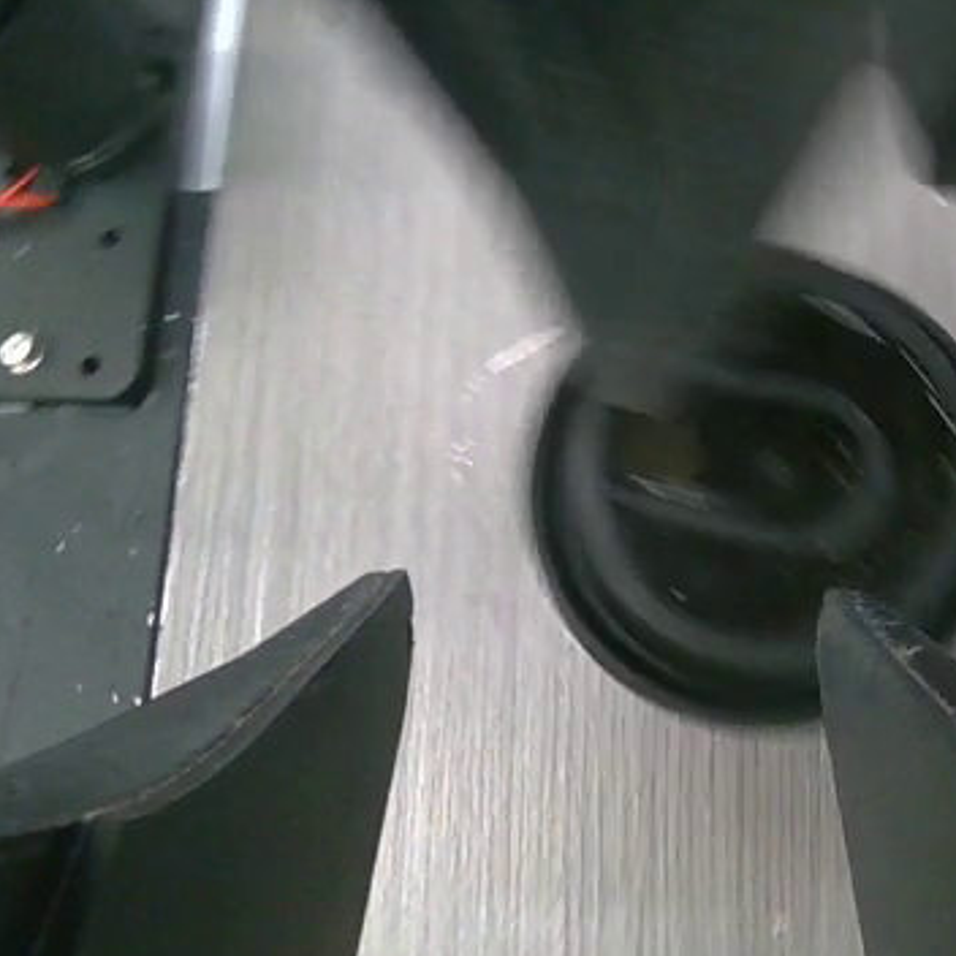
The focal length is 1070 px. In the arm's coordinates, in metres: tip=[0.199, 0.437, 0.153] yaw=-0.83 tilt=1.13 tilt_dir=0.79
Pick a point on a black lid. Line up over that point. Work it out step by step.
Black lid: at (832, 454)
Going straight down, the gripper lands at: (628, 640)
Gap right in the image ≈ 0.035 m
Gap up in the image ≈ 0.032 m
Image right, in the arm's axes = (cos(yaw), sin(yaw)) = (cos(-0.83), sin(-0.83)) = (0.675, -0.738)
Image up, in the arm's axes = (-sin(yaw), cos(yaw)) = (0.738, 0.675)
Move = gap right × image right + gap up × image up = 0.035 × (0.675, -0.738) + 0.032 × (0.738, 0.675) = (0.047, -0.004) m
Target = tip + move = (0.199, 0.437) + (0.047, -0.004) = (0.246, 0.433) m
Distance to move = √(0.047² + (-0.004)²) = 0.047 m
Lined up before moving (within 0.02 m)? 0.047 ≥ 0.02, so no
